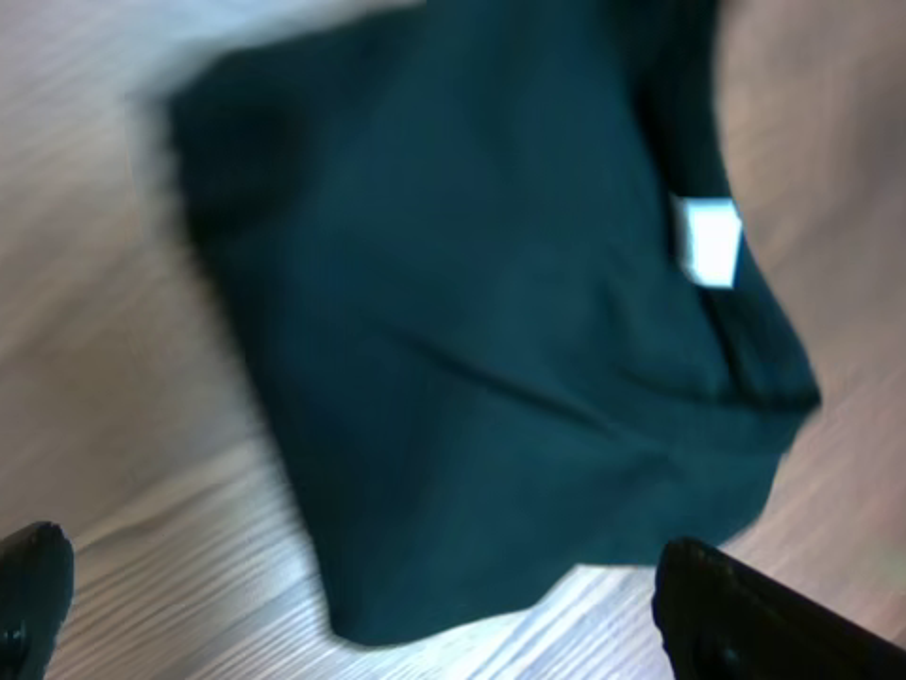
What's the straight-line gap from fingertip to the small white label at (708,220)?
254 millimetres.
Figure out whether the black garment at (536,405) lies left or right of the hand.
Right.
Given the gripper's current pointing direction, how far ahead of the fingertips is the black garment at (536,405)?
165 millimetres.
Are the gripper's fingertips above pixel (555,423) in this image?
No.
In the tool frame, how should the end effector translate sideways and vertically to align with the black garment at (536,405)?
Right by 76 millimetres, down by 75 millimetres.
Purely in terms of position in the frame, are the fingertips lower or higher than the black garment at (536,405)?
Lower.
